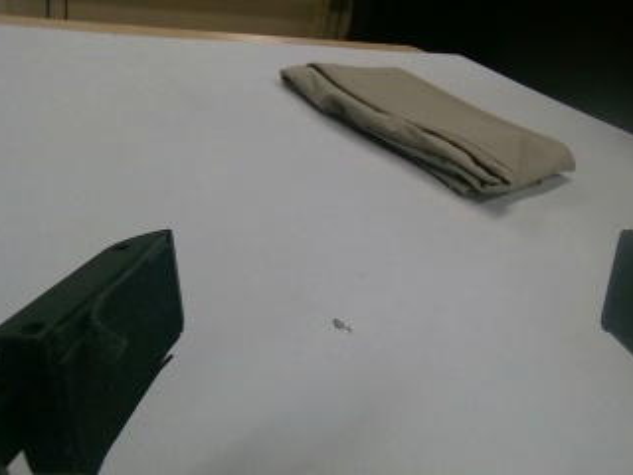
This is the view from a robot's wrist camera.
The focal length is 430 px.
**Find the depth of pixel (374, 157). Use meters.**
Its depth is about 0.319 m.

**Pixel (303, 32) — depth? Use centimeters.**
About 199.9 cm from the camera.

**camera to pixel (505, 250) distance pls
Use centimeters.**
It's roughly 25.8 cm from the lens.

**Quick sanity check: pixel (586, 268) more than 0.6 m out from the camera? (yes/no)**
no

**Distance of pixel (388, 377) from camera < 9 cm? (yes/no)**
no

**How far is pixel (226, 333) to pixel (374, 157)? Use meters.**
Best guess: 0.199 m.

